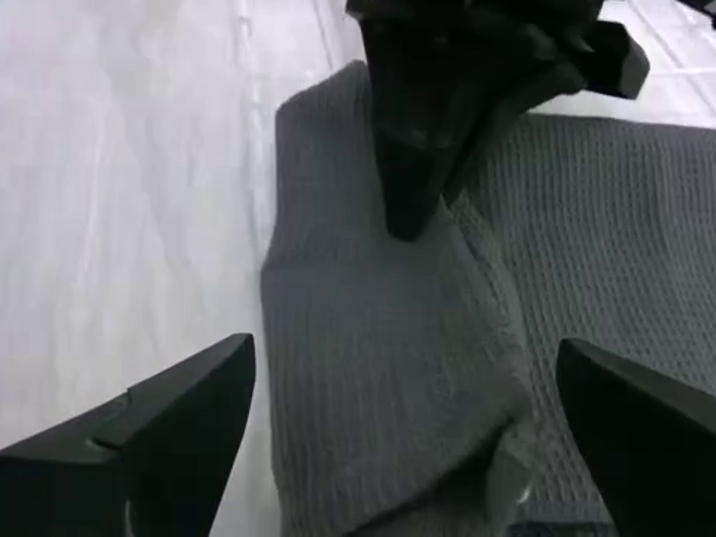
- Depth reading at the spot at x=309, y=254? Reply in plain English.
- Roughly 16.6 centimeters.
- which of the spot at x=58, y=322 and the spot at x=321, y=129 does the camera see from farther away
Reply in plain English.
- The farther one is the spot at x=321, y=129.
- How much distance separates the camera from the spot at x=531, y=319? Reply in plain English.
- It's roughly 17.2 centimeters from the lens.
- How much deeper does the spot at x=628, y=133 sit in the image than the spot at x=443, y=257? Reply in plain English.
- Depth difference is 5.2 centimeters.
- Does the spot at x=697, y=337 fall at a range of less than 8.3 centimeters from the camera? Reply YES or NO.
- NO.
